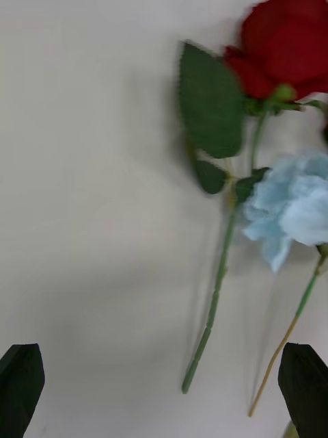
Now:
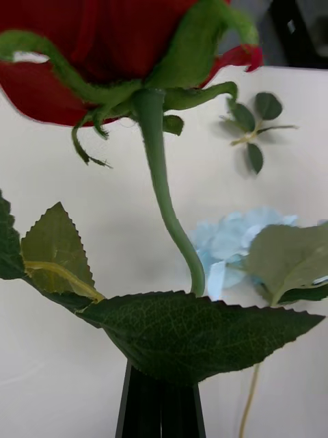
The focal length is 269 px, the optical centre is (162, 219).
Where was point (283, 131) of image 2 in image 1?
out of view
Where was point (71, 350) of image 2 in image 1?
[85, 223]
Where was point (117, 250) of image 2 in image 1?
[164, 118]
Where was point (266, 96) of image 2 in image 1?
out of view
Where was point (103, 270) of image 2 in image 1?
[142, 137]
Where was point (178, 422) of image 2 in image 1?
moved
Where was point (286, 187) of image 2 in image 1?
out of view
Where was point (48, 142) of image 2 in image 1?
out of view
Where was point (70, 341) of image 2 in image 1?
[86, 212]
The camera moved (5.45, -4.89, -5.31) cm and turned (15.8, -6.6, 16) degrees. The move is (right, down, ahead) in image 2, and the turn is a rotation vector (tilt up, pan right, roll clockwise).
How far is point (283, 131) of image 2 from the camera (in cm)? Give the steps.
Match in image 1: out of view, so can't triangulate
Estimated depth ≈ 41.0 cm
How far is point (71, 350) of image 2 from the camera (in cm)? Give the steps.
Match in image 1: (85, 223)
Lens distortion: small
Corrected for the turn = (85, 223) rotated by (-15.8, 6.6, -16) degrees = (129, 315)
Parallax in x = 129 - 71 = 58 px
Pixels from centre = 129 - 162 = -33 px
Depth = (focal length × move right - pixels from centre × move ahead) / parallax = (269 × 5.45 - (-33) × (-5.31)) / 58 = (1466.05 - 175.23) / 58 = 1290.82 / 58 = 22.3 cm
